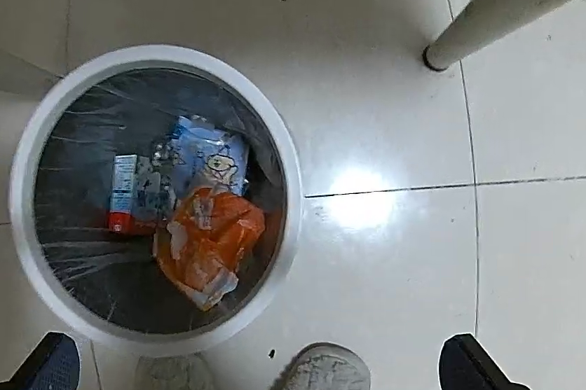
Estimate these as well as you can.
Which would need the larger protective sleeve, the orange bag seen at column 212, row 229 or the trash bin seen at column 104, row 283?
the trash bin
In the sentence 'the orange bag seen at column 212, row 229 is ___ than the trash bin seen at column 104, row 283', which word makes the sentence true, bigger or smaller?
smaller
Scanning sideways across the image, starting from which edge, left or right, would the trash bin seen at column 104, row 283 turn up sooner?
left
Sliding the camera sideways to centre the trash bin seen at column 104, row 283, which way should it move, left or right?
left
